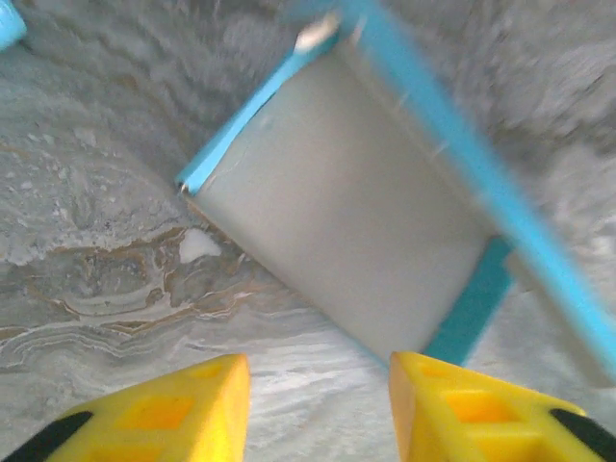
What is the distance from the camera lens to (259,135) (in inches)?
8.54

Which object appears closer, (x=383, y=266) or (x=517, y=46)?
(x=383, y=266)

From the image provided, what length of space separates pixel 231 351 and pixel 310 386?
0.184ft

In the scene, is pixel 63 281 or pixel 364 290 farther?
pixel 364 290

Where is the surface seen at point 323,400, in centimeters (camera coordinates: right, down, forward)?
(0.7, 10.7, 23.7)

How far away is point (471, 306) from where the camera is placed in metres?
0.267

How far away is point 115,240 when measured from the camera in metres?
0.189

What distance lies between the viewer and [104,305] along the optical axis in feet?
0.616

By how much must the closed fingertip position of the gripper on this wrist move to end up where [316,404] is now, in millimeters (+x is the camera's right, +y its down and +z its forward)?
(1, 73, 142)

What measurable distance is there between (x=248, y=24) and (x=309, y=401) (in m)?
0.227

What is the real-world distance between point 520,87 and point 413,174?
5.10 inches

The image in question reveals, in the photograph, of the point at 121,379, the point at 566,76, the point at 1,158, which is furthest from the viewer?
the point at 566,76

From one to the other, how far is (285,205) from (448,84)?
0.153 meters

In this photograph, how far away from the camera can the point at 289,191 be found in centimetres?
22.5

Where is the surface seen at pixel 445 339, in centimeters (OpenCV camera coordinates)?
(9.2, 7.5, 26.3)

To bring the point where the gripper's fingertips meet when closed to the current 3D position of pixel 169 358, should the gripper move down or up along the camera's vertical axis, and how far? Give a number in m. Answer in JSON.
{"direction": "down", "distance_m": 0.033}

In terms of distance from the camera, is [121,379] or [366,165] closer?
[121,379]

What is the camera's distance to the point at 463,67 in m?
0.276

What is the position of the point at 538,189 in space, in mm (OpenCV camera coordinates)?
(187, -35, 311)

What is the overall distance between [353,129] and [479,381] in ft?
0.633

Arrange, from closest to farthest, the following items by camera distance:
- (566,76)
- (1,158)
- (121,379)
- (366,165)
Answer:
(1,158) < (121,379) < (366,165) < (566,76)

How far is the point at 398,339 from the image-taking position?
259 millimetres

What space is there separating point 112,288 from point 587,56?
0.417 metres

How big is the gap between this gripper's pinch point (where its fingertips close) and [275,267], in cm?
13.3

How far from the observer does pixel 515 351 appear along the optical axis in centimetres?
30.5

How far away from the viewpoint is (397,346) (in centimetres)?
25.8

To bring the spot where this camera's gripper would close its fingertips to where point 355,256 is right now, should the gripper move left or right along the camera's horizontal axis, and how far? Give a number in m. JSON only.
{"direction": "right", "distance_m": 0.026}
